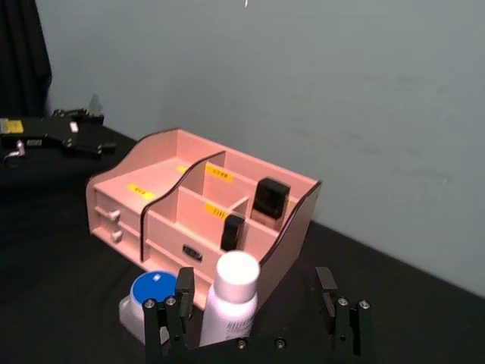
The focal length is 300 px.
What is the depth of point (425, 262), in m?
0.515
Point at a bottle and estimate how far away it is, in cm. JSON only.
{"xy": [231, 299], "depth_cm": 23.6}
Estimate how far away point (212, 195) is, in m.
0.469
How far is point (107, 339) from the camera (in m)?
0.315
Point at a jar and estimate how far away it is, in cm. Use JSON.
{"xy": [152, 284], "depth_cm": 32.1}
